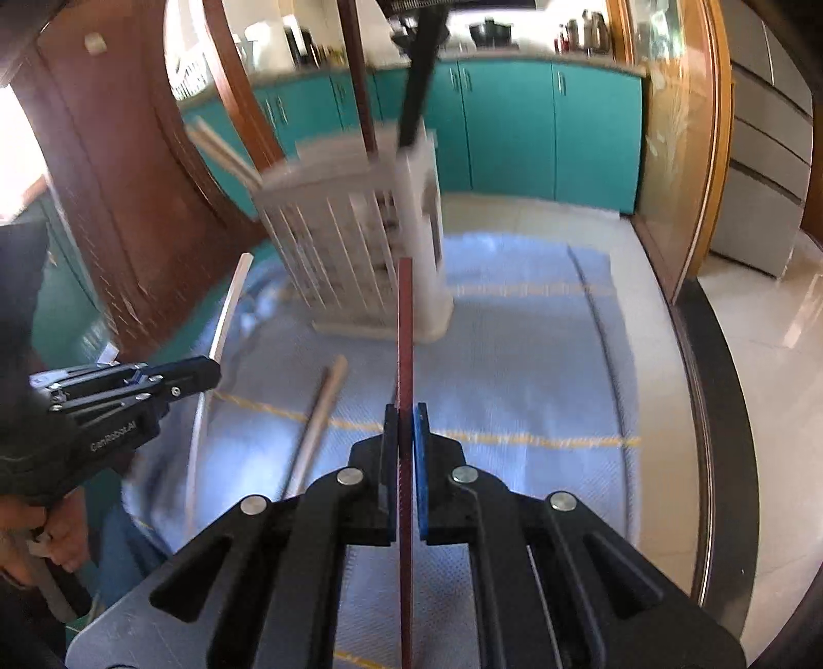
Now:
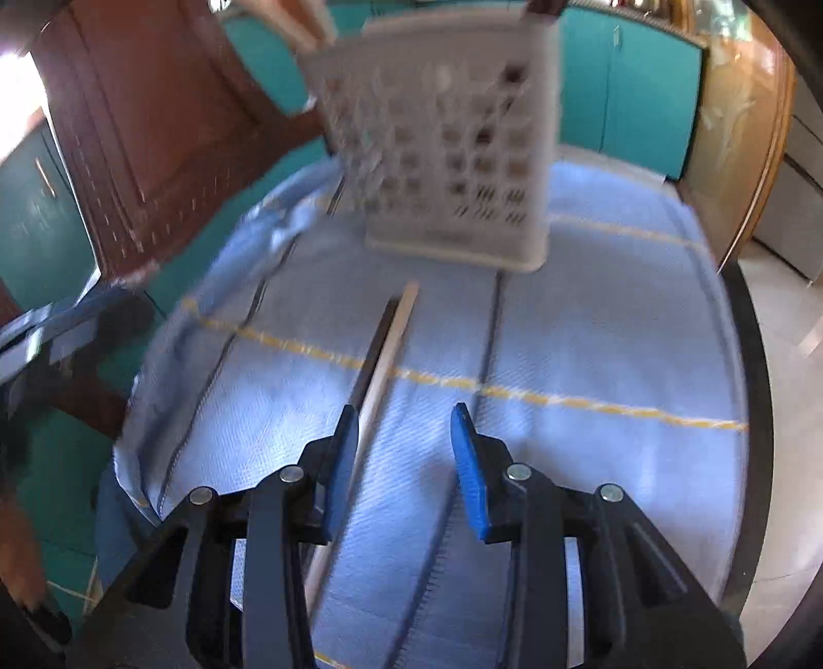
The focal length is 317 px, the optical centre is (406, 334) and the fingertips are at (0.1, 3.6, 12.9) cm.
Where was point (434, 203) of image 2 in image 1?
[353, 298]
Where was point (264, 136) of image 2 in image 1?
[232, 237]
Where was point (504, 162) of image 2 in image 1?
[392, 264]
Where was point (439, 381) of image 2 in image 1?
[360, 427]
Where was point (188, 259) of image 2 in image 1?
[181, 341]
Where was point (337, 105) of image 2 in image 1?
[276, 229]
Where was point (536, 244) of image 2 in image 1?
[435, 317]
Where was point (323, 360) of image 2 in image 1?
[281, 416]
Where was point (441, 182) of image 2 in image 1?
[354, 283]
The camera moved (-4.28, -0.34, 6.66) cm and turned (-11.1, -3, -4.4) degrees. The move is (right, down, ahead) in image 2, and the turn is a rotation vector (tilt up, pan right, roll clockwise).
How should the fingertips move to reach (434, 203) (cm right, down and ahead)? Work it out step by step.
In image 1: (353, 298)
Lens distortion: small
Corrected for the turn = (353, 298) rotated by (11.1, 3, 4.4) degrees = (373, 231)
Disparity in x = 373 − 434 = -61 px
Pixels from centre = 373 − 406 = -33 px
Depth = (focal length × move right − pixels from centre × move ahead) / disparity = (317 × (-4.28) − (-33) × 6.66) / (-61) = (-1356.76 − (-219.78)) / (-61) = -1136.98 / (-61) = 18.6 cm
Right of the camera ≈ 1.8 cm
Down from the camera ≈ -8.2 cm
Offset = (right, down, depth) − fingertips = (1.8, -8.2, 18.6) − (0.1, 3.6, 12.9) = (1.7, -11.8, 5.7) cm
Is that point where the fingertips would close? no
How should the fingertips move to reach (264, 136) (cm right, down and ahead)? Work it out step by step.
In image 1: (232, 237)
Lens distortion: too large to triangulate
Estimated depth ≈ 21.8 cm
Right of the camera ≈ -12.5 cm
Down from the camera ≈ -17.3 cm
Offset = (right, down, depth) − fingertips = (-12.5, -17.3, 21.8) − (0.1, 3.6, 12.9) = (-12.6, -20.9, 8.9) cm
Is that point where the fingertips would close? no
